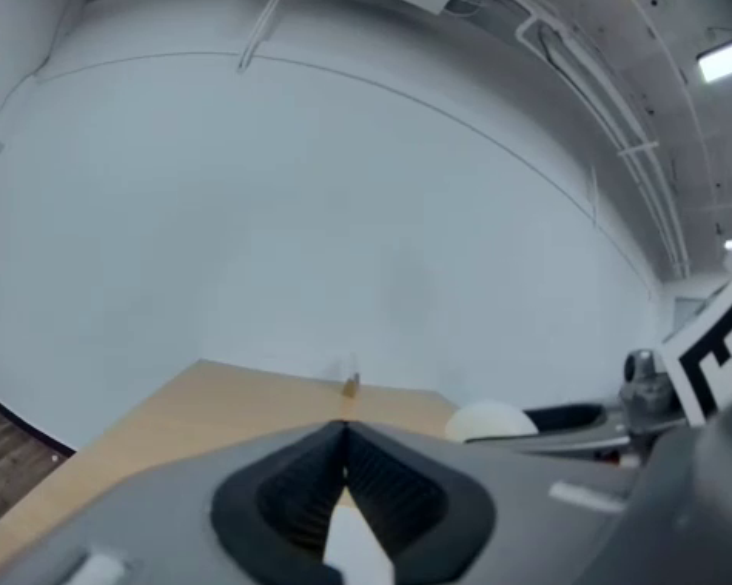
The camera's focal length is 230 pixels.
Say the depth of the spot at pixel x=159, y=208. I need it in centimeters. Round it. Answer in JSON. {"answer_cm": 61}
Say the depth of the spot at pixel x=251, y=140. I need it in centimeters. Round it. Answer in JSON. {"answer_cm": 72}
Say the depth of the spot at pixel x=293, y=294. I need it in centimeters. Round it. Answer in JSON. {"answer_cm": 77}
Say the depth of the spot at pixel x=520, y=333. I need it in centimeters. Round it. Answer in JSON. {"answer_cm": 114}
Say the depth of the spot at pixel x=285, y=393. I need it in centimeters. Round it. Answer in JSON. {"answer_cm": 62}
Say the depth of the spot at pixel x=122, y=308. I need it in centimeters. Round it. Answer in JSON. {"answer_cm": 55}
